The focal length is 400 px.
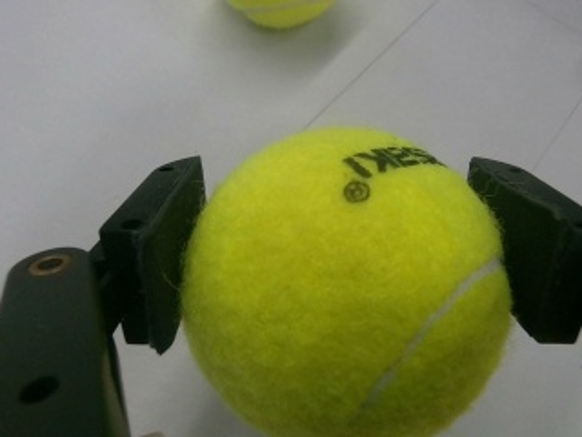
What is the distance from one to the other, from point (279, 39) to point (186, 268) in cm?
15.2

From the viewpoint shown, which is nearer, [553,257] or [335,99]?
[553,257]

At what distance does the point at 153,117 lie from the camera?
178mm

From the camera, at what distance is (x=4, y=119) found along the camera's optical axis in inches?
6.84

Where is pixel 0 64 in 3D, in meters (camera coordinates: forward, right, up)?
(0.184, -0.132, 0.070)

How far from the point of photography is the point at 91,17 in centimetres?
19.7

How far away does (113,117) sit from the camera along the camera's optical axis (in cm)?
17.7

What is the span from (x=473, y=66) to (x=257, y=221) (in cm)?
17.9

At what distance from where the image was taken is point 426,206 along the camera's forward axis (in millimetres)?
72

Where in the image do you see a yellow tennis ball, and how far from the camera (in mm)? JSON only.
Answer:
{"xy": [346, 281], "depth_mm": 66}

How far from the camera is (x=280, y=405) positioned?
71 mm

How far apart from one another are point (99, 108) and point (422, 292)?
16.7cm

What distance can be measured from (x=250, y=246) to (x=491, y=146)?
15.5cm

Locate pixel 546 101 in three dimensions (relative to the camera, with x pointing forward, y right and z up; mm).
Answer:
(194, 130, 60)

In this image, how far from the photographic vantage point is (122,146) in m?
0.17

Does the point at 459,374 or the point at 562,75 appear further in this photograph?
the point at 562,75

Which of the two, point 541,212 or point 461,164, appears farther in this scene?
point 461,164

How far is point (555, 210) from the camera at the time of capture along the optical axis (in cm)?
7.9
